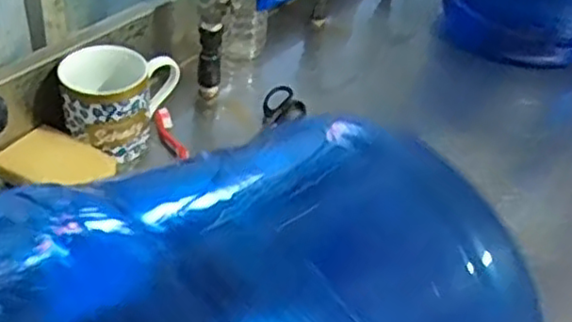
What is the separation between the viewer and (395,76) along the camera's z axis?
3.868 feet

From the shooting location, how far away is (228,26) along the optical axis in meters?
0.93

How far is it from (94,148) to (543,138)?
587 millimetres

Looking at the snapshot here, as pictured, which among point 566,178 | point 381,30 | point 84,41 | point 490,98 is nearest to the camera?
point 84,41

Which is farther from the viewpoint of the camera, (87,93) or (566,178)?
(566,178)

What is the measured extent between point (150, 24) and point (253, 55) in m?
0.17

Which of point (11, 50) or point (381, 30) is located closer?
point (11, 50)

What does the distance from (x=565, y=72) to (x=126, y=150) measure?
630 millimetres

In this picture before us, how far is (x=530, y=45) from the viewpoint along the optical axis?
3.207ft

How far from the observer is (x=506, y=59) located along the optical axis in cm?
98.9

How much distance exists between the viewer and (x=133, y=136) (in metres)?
0.74

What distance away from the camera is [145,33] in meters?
0.82

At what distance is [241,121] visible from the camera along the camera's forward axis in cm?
83.1

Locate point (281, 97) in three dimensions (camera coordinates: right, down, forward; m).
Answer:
(-0.006, -0.078, 0.851)

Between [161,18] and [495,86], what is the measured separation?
0.48 meters

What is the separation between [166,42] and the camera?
859mm

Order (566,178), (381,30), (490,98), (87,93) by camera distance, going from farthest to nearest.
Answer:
(381,30), (490,98), (566,178), (87,93)

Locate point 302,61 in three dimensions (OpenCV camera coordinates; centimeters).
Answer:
(2.5, -15.2, 105.7)

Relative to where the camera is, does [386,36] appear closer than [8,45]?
No

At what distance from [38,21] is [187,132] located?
0.734 feet

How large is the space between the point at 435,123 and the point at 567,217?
189 mm

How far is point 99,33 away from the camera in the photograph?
0.77 m

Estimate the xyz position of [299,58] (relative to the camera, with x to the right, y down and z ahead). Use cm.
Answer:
(2.0, -15.6, 104.9)
